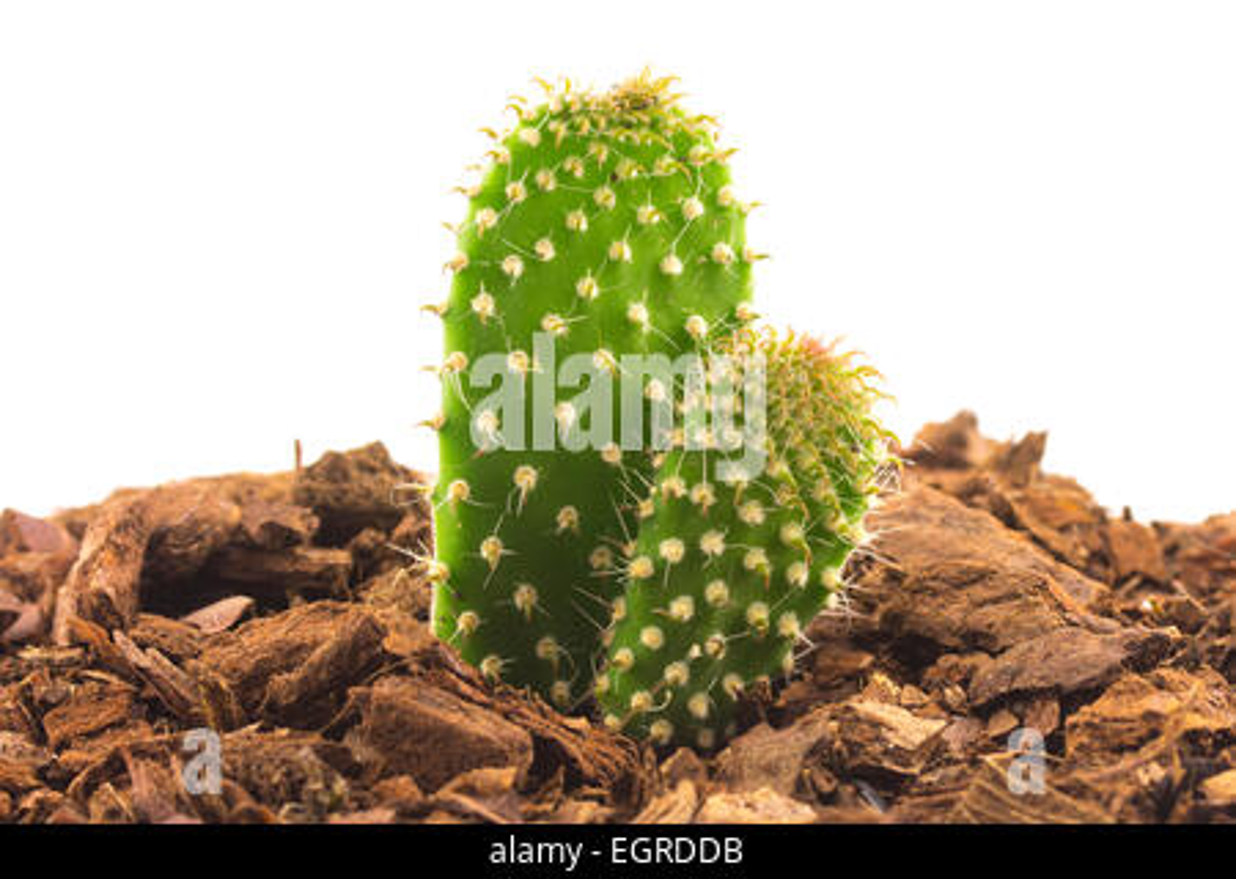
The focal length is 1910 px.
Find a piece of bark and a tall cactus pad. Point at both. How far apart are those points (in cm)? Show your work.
Piece of bark: pixel (962, 580), depth ≈ 23.0 cm
Tall cactus pad: pixel (536, 303), depth ≈ 20.2 cm
Difference across the image ≈ 5.9 cm
Depth difference = 23.0 - 20.2 = 2.8 cm
Total distance = √(difference across the image² + depth difference²) = √(5.9² + 2.8²) = 6.5 cm
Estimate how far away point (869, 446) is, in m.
0.202
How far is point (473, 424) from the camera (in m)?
0.204
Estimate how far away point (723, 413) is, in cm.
19.6
